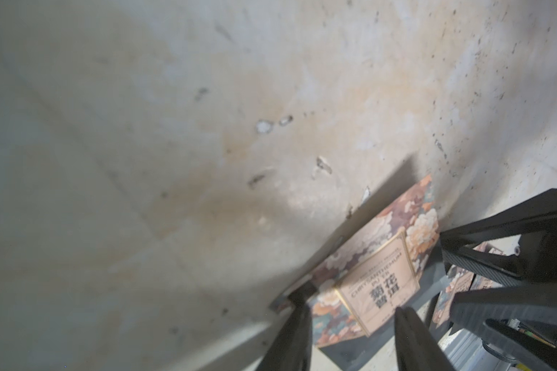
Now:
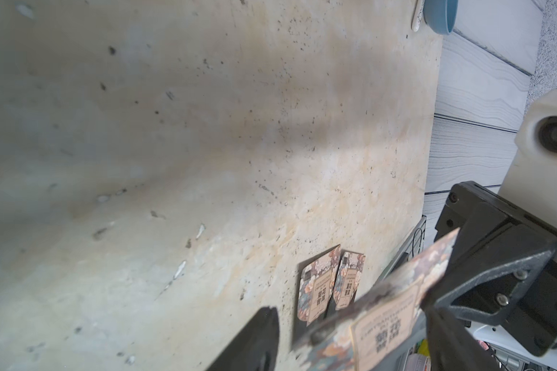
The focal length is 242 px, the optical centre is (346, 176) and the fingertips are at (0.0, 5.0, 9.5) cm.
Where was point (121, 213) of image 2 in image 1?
[283, 156]
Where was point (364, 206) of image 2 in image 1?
[524, 190]
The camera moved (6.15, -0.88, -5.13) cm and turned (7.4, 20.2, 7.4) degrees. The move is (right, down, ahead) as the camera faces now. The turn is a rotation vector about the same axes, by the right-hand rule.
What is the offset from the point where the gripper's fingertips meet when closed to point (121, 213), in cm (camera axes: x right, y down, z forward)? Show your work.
Same point in image 1: (283, 156)
Lens distortion: small
Corrected for the turn = (283, 156) rotated by (-7.4, -20.2, -7.4) degrees = (178, 203)
Parallax in x = 178 − 121 = 57 px
Pixels from centre = 178 − 346 = -168 px
Depth = (focal length × move right − pixels from centre × move ahead) / parallax = (242 × 6.15 − (-168) × (-5.13)) / 57 = (1488.3 − 861.84) / 57 = 626.46 / 57 = 11.0 cm
Right of the camera = (x − centre x) × depth / focal length = (121 − 346) × 11.0 / 242 = -10.2 cm
Down from the camera = (y − centre y) × depth / focal length = (213 − 176) × 11.0 / 242 = 1.7 cm
Offset = (right, down, depth) − fingertips = (-10.2, 1.7, 11.0) − (0.0, 5.0, 9.5) = (-10.2, -3.3, 1.5) cm
Between the fingers? no
